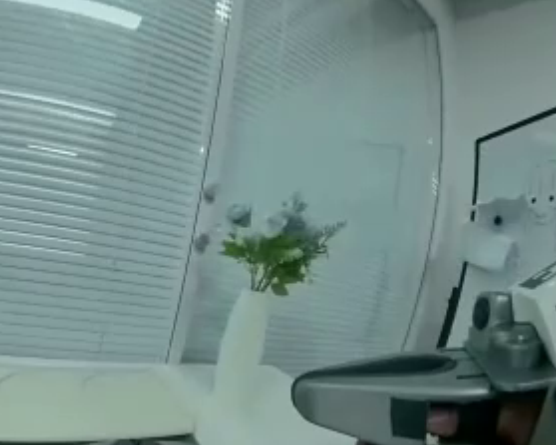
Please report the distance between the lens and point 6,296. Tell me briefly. Seen from the camera, point 6,296 lies at a depth of 0.382 m.
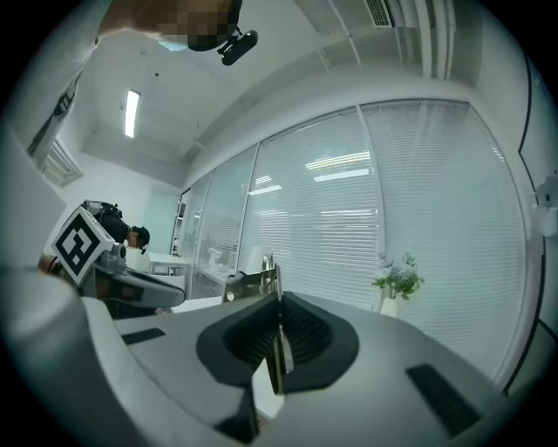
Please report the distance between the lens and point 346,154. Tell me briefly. Seen from the camera, point 346,154 lies at a depth of 0.808 m.
